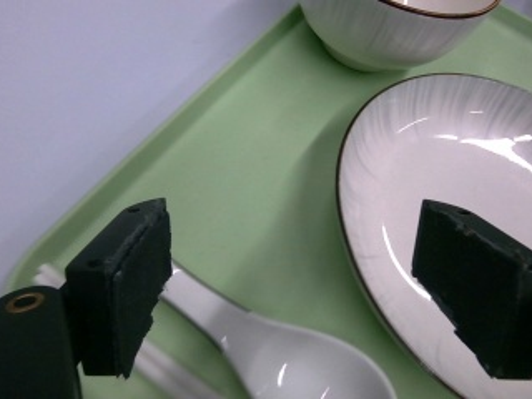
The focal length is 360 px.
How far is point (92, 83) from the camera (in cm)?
20.3
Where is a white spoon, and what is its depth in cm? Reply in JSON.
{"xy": [293, 363], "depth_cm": 15.2}
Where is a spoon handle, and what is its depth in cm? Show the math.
Pixel: (208, 310)
Edges: (189, 320), (212, 289)
Span in the image = √((212 − 189)² + (320 − 289)²) = 39 px
Physical span ≈ 1.6 cm
Distance = focal length × physical span / span in the image = 360 × 1.6 / 39 = 14.8 cm
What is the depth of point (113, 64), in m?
0.212
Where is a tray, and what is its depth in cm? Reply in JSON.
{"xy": [238, 160], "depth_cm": 19.4}
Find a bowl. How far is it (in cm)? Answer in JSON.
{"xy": [381, 35], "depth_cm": 18.7}
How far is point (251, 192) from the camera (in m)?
0.187
